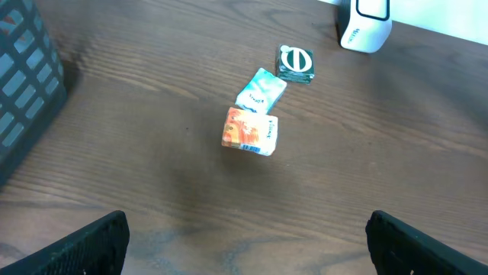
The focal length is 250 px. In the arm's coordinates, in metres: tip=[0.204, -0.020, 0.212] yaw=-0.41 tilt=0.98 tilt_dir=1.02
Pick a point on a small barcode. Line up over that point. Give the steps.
Small barcode: at (255, 149)
Where the gripper would land: (205, 258)
Error right in the picture ≈ 0.056 m
Error up in the picture ≈ 0.138 m
Picture right, in the arm's axes = (cos(yaw), sin(yaw)) = (cos(-0.41), sin(-0.41)) = (0.917, -0.399)
Picture up, in the arm's axes = (-sin(yaw), cos(yaw)) = (0.399, 0.917)
Move = error right · picture right + error up · picture up = 0.056 · (0.917, -0.399) + 0.138 · (0.399, 0.917) = (0.106, 0.104) m
Target = tip + move = (0.204, -0.020) + (0.106, 0.104) = (0.310, 0.084) m
Length of the move = √(0.106² + 0.104²) = 0.148 m
Lined up to begin with (within 0.02 m)? 0.148 ≥ 0.02, so no
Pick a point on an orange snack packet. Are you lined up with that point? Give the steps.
Orange snack packet: at (249, 134)
Where the gripper would land: (205, 258)
Error right in the picture ≈ 0.045 m
Error up in the picture ≈ 0.154 m
Picture right, in the arm's axes = (cos(yaw), sin(yaw)) = (cos(-0.41), sin(-0.41)) = (0.917, -0.399)
Picture up, in the arm's axes = (-sin(yaw), cos(yaw)) = (0.399, 0.917)
Move = error right · picture right + error up · picture up = 0.045 · (0.917, -0.399) + 0.154 · (0.399, 0.917) = (0.103, 0.123) m
Target = tip + move = (0.204, -0.020) + (0.103, 0.123) = (0.307, 0.103) m
Length of the move = √(0.103² + 0.123²) = 0.160 m
Lined up (within 0.02 m)? 0.160 ≥ 0.02, so no
